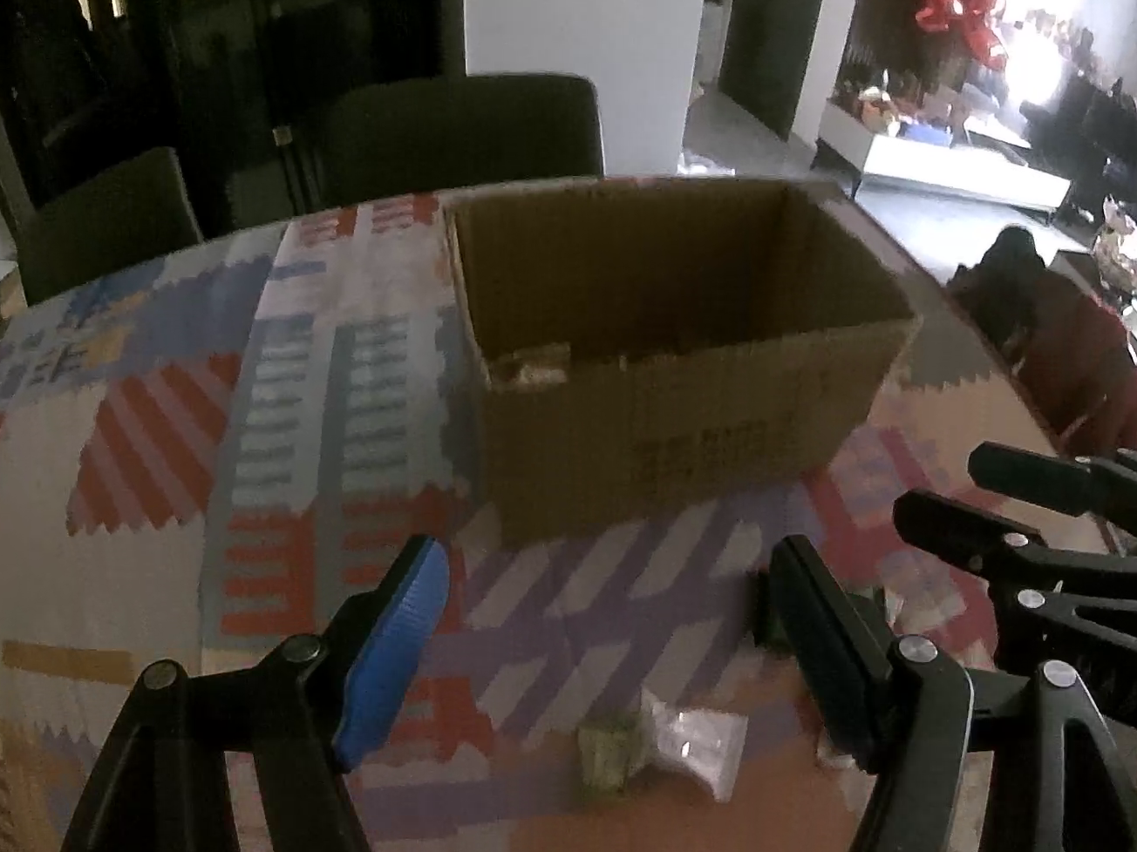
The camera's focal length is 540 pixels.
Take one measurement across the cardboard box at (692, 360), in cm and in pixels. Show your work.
True span ≈ 19.8 cm
Edge pixels: (667, 179), (712, 496)
Span in the image = sqrt((712 - 667)^2 + (496 - 179)^2) = 320 px
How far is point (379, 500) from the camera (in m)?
0.326
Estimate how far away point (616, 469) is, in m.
0.267
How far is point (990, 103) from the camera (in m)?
2.089
